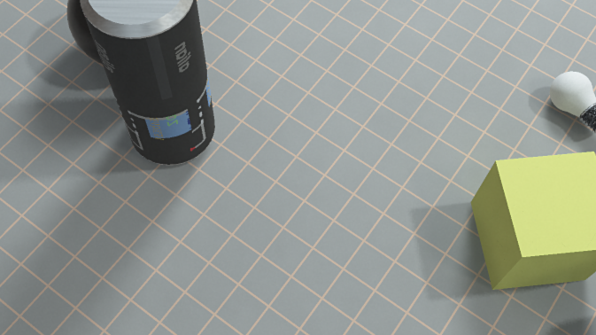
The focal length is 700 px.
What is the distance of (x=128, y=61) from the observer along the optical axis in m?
0.331

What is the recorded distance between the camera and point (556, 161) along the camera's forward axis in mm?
378

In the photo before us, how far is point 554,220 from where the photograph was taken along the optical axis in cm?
36.2

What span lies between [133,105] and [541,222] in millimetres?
220

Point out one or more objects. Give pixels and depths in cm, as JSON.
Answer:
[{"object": "can", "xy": [152, 51], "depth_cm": 32.6}, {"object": "cube", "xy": [545, 220], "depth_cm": 36.2}, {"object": "bulb", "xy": [578, 99], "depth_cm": 43.7}]

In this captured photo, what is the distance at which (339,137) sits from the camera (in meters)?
0.443

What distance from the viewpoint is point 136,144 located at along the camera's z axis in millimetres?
417

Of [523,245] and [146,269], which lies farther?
[146,269]

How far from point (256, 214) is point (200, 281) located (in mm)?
52

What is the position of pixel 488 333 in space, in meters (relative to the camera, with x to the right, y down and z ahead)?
(0.105, 0.091, 0.390)

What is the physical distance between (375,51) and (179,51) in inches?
6.96

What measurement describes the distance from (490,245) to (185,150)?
7.22 inches

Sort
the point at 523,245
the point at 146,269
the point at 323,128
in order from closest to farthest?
1. the point at 523,245
2. the point at 146,269
3. the point at 323,128

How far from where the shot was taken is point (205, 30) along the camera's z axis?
47.8cm

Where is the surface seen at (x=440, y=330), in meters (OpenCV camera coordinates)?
(0.078, 0.090, 0.390)

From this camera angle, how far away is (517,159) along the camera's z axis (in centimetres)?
37.8

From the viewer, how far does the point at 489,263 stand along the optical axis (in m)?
0.402
